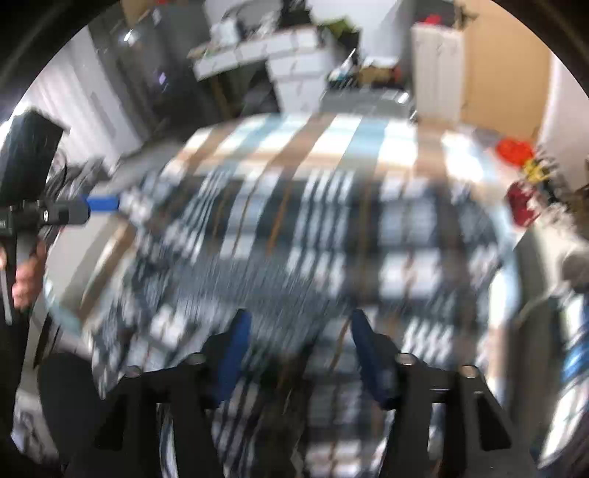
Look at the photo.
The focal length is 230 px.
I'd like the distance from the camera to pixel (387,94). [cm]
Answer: Roughly 82.3cm.
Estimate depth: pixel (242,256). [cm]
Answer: Roughly 26.1cm.
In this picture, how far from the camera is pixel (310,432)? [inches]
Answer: Roughly 5.5in.
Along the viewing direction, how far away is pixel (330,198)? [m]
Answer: Roughly 0.290m.
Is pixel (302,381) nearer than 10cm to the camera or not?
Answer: No.
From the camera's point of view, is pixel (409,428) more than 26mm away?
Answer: Yes.
